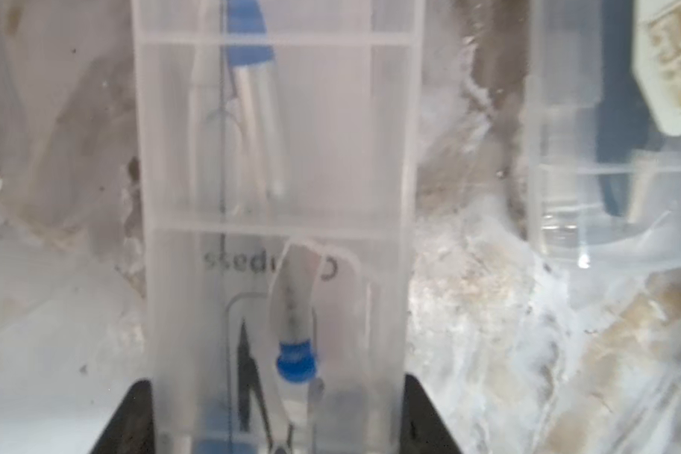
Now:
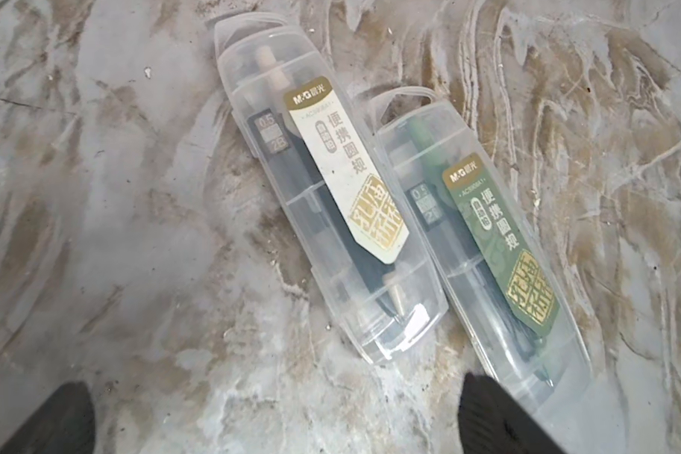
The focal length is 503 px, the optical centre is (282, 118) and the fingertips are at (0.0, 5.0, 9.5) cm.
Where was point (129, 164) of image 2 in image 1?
out of view
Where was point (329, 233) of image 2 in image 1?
[584, 39]
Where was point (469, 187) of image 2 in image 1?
out of view
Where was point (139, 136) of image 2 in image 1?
out of view
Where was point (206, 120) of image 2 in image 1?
out of view
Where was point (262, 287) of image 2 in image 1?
[435, 66]
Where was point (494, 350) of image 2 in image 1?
out of view
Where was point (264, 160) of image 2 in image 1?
out of view
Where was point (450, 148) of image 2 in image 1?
out of view
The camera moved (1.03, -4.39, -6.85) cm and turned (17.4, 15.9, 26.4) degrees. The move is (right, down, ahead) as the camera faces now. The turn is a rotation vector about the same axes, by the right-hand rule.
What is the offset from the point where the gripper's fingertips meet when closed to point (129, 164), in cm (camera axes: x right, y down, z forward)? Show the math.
Match in image 1: out of view, so can't triangulate
Depth ≈ 19.4 cm
Right of the camera ≈ -5.9 cm
Down from the camera ≈ 1.6 cm
Offset = (right, down, depth) − fingertips = (-5.9, 1.6, 19.4) − (0.0, 5.0, 9.5) = (-5.9, -3.4, 9.9) cm
Between the fingers? no
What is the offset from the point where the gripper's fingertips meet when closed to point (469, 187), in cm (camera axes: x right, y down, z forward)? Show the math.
Match in image 1: out of view, so can't triangulate
Depth ≈ 21.1 cm
Right of the camera ≈ 7.9 cm
Down from the camera ≈ 2.7 cm
Offset = (right, down, depth) − fingertips = (7.9, 2.7, 21.1) − (0.0, 5.0, 9.5) = (7.9, -2.3, 11.6) cm
Between the fingers? no
